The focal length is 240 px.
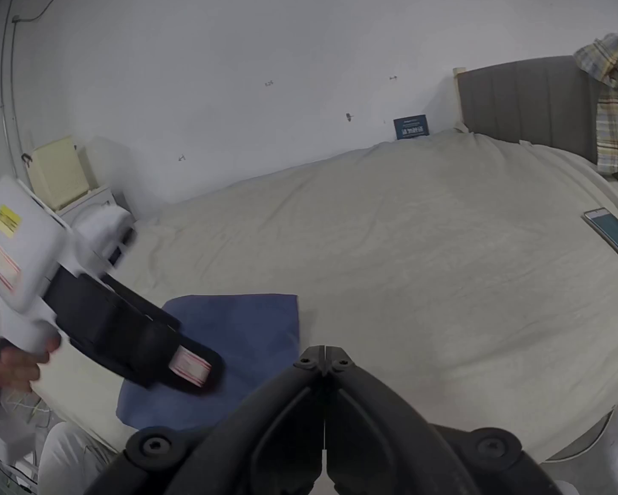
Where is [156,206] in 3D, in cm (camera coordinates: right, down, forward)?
(-104.7, -27.3, 143.9)

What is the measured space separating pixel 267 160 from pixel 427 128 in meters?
0.862

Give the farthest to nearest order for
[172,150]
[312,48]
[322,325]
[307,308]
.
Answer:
[172,150] → [312,48] → [307,308] → [322,325]

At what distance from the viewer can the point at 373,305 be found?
0.881ft

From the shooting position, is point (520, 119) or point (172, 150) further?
point (172, 150)

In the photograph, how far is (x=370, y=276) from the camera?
12.25 inches

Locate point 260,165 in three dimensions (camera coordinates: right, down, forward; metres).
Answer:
(-0.264, -0.439, 1.243)

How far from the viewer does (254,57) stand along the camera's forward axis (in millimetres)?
957

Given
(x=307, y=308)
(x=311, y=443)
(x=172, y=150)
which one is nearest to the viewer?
(x=311, y=443)

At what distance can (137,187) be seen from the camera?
54.41 inches

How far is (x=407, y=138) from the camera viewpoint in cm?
103.2

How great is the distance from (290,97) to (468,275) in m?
1.158

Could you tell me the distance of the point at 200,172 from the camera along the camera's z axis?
1.295 meters

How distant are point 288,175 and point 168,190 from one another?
904 mm

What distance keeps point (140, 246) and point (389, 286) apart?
0.866 meters

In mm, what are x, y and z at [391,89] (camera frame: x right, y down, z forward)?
(397, -776, 984)

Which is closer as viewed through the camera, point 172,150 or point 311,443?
point 311,443

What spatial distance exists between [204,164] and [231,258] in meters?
1.043

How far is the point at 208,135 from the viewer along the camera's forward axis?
3.871 feet

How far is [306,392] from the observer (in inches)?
2.99

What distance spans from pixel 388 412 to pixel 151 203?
1.794 m

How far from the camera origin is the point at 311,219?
51.4cm

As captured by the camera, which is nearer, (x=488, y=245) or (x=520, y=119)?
(x=488, y=245)
